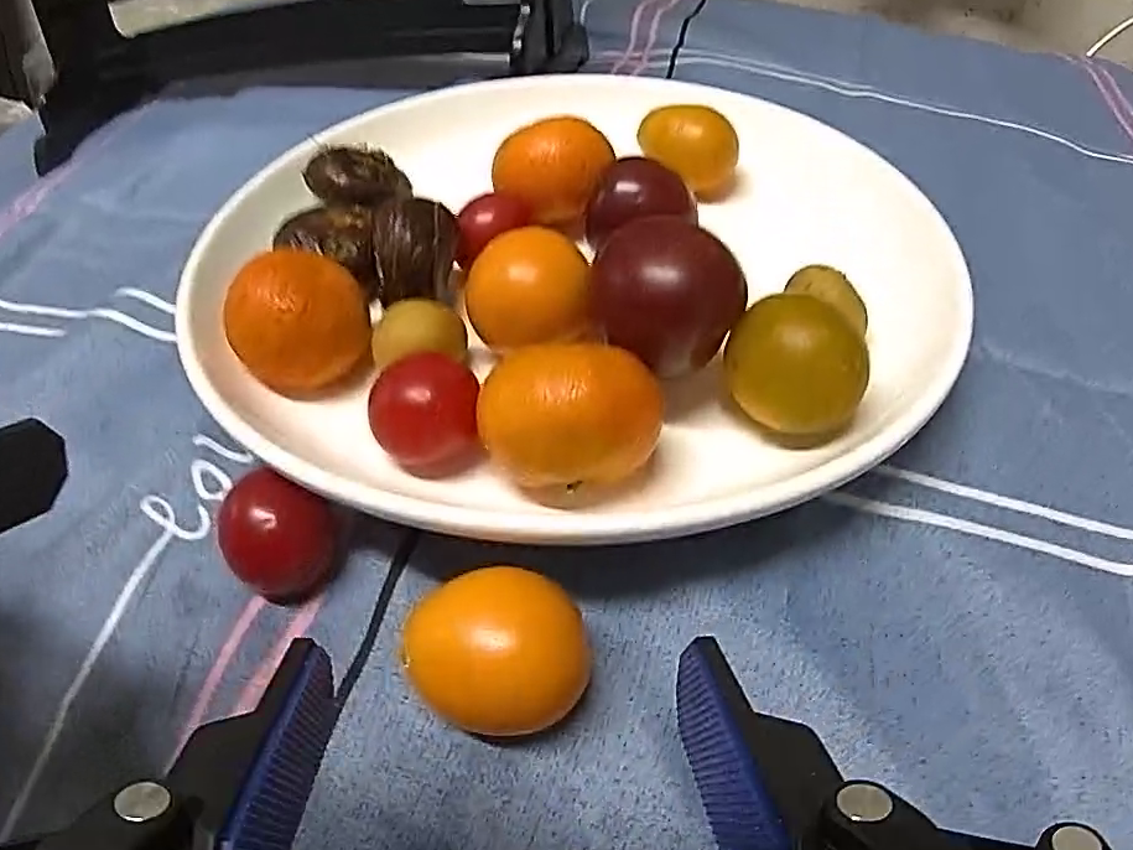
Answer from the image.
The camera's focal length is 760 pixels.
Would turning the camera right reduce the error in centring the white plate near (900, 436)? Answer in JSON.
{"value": "yes"}

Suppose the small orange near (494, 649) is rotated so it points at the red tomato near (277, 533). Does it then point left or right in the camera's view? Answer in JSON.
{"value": "left"}

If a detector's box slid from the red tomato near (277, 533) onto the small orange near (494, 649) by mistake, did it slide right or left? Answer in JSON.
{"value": "right"}

